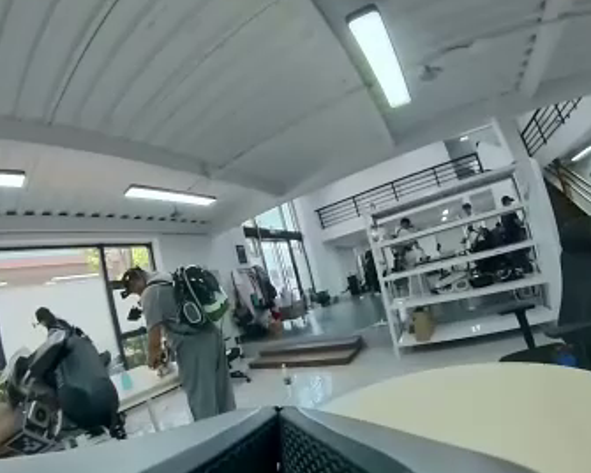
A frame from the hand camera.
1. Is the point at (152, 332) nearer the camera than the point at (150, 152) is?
Yep
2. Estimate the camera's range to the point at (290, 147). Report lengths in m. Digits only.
3.38
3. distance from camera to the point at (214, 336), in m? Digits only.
1.65
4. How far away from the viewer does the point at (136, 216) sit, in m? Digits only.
3.97
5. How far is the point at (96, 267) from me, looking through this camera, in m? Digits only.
3.49
